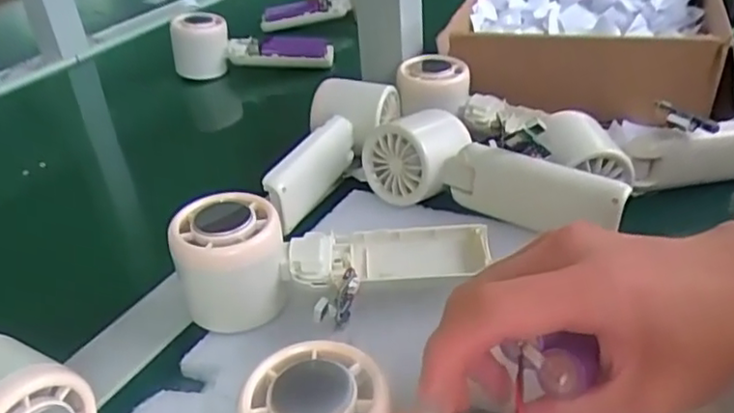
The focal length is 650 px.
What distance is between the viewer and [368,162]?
0.429 m

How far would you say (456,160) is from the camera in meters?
0.402

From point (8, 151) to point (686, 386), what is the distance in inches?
34.16

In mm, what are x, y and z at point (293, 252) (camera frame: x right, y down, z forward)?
(-39, 24, 340)

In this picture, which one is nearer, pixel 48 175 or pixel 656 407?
pixel 656 407

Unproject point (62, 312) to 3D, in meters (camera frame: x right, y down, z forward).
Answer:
(-0.471, 0.164, 1.008)

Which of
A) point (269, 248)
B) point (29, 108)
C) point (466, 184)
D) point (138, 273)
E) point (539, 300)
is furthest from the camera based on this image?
point (138, 273)

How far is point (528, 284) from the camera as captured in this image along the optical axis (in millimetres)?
206

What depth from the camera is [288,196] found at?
38.9cm

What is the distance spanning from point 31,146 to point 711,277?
32.96 inches

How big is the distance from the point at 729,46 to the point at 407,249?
0.947 feet

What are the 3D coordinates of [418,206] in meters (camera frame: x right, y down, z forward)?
(0.033, 0.000, 0.420)

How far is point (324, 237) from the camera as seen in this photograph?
35.3 cm

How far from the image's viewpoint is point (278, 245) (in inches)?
13.39

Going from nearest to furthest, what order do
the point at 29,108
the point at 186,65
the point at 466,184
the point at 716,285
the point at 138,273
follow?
the point at 716,285 → the point at 466,184 → the point at 186,65 → the point at 29,108 → the point at 138,273

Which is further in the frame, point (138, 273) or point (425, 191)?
point (138, 273)

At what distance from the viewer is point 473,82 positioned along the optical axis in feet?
1.684

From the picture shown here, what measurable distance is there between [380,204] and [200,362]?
16.2 centimetres

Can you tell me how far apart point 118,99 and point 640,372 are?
69.5 centimetres

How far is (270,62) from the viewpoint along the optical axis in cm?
65.3

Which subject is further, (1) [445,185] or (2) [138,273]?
(2) [138,273]

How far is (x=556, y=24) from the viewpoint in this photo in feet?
1.986

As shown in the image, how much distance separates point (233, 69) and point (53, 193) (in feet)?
1.248
